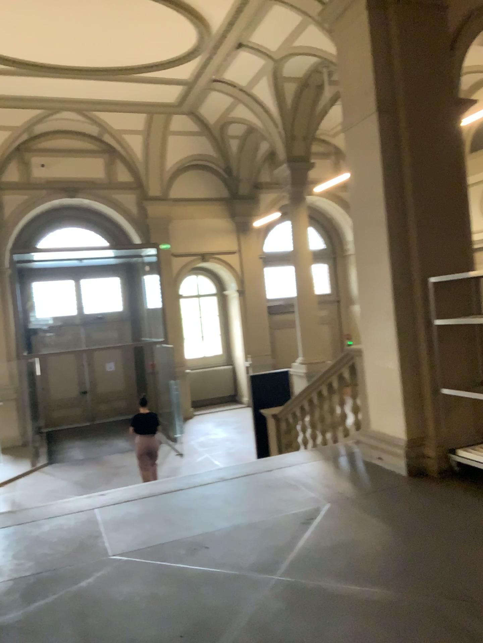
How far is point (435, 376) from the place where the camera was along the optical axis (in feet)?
15.4

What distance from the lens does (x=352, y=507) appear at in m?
3.96

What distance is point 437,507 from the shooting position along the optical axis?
384 centimetres

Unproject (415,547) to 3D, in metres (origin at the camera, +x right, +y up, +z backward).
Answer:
(1.03, -1.37, -3.26)

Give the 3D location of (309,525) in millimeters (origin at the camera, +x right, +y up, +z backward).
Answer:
(458, -1406, -3717)

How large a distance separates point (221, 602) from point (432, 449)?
101 inches

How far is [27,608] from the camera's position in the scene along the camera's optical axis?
116 inches

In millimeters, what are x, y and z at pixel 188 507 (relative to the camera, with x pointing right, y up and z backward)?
(-420, -1468, -4246)

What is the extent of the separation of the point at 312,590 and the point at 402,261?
2806mm

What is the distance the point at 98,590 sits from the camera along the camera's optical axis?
308 centimetres

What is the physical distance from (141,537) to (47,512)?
1.13m

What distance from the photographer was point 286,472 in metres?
4.93

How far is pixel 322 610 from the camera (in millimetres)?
2680

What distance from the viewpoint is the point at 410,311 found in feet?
15.3

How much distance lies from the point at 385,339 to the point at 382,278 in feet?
1.85

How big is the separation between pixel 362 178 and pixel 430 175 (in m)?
0.57

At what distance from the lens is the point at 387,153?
4.69m
